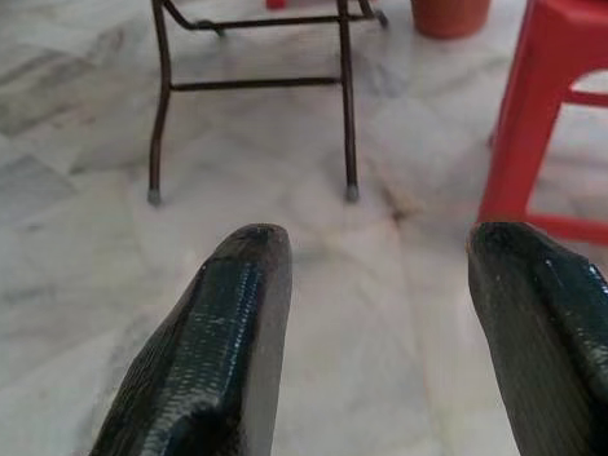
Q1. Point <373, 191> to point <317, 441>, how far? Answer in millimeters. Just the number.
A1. 466

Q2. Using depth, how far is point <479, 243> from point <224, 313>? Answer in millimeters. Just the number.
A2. 49

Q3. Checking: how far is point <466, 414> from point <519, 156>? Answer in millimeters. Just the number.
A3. 365

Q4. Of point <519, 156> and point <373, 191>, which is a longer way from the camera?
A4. point <373, 191>

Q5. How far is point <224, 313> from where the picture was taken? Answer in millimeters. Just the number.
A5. 67

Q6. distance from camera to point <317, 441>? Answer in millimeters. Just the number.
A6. 755

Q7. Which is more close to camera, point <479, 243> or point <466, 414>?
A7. point <479, 243>

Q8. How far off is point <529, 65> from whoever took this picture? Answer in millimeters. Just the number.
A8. 598

